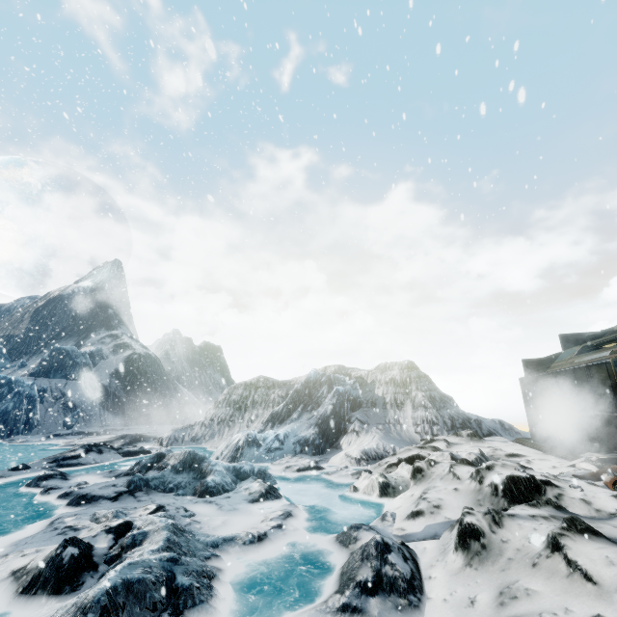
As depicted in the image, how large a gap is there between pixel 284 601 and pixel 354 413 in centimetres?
1492

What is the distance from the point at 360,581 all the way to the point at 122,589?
3.29m

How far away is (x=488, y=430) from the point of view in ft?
57.5

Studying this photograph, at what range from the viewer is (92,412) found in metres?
35.0

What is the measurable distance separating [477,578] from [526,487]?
3.01 meters

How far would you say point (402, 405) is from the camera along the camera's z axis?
762 inches

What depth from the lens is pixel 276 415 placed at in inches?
807

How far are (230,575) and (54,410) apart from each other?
127 ft

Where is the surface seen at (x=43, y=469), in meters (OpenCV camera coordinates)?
(-11.81, 7.16, 13.77)

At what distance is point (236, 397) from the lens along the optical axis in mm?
25656

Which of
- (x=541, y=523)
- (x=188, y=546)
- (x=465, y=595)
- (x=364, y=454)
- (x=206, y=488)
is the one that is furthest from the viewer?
(x=364, y=454)

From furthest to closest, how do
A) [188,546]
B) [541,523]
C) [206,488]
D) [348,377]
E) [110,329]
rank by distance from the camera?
[110,329] > [348,377] > [206,488] > [188,546] > [541,523]

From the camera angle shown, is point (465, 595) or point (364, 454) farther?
point (364, 454)

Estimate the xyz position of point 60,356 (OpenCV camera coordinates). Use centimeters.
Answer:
(-3171, 610, 3941)

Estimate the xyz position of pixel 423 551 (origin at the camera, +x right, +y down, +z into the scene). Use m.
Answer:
(2.19, 4.62, 5.86)

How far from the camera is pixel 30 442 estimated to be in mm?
24406

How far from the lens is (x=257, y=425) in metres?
22.8

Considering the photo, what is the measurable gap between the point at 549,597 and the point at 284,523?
528 cm

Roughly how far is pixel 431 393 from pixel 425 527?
1392 centimetres

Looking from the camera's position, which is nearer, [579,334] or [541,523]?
[541,523]

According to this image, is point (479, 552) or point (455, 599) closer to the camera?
point (455, 599)

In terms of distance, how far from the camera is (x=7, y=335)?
48281mm

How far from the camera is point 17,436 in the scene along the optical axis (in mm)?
27859
